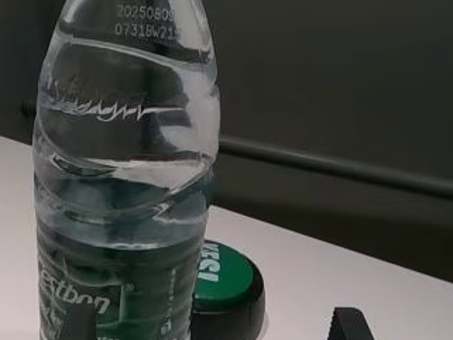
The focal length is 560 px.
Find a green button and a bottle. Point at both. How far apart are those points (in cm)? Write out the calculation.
Green button: pixel (225, 271), depth ≈ 31.9 cm
Bottle: pixel (127, 116), depth ≈ 13.9 cm
Gap in the image plane ≈ 6.0 cm
Depth gap = 31.9 - 13.9 = 18.0 cm
Distance = √(gap in the image plane² + depth gap²) = √(6.0² + 18.0²) = 19.0 cm
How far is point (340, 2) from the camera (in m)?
0.77
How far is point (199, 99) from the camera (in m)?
0.15
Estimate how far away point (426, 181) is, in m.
0.59
